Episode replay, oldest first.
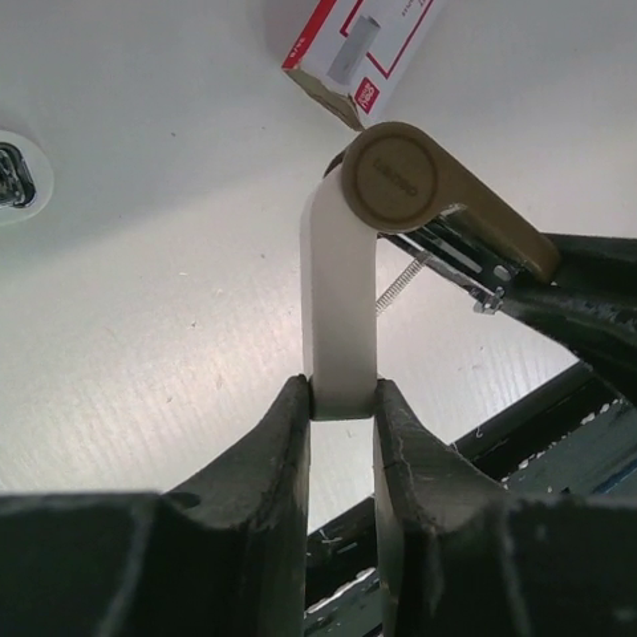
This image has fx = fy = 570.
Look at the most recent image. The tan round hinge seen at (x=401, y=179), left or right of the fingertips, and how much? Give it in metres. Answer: right by 0.014
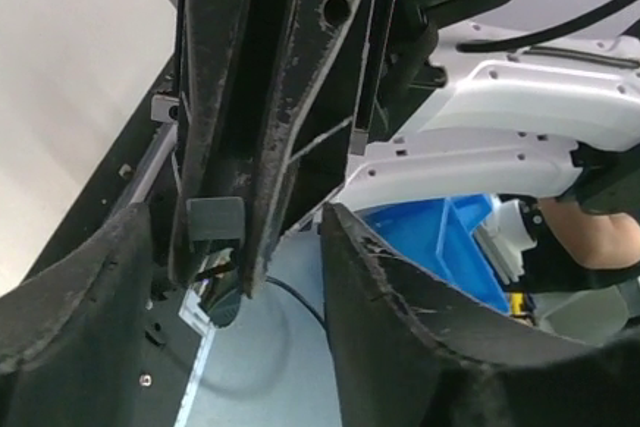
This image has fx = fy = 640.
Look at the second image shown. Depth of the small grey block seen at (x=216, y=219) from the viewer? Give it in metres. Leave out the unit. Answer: 0.153
